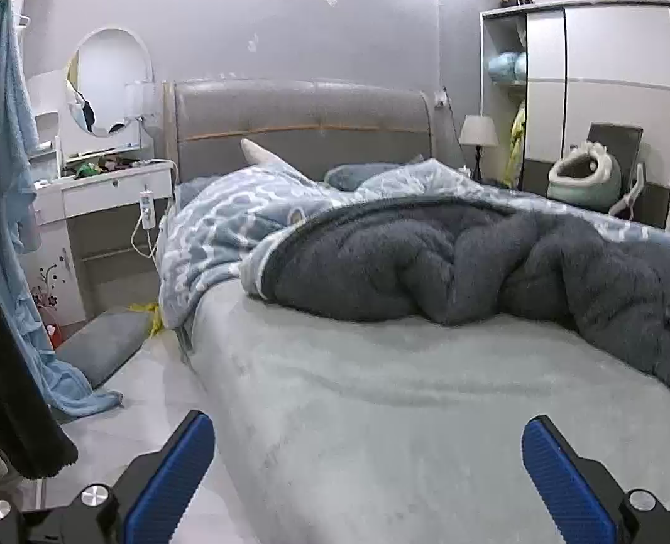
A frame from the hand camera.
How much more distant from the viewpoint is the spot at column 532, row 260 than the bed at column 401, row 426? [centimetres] Around 16.8 cm, I think.
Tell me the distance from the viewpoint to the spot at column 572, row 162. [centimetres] Maybe 180.3 cm.
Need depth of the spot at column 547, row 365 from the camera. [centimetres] Around 43.0 cm.
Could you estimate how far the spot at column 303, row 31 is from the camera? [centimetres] It's about 185.8 cm away.
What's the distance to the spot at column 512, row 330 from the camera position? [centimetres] It's 53.5 cm away.
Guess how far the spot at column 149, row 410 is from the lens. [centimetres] I'd say 103.2 cm.
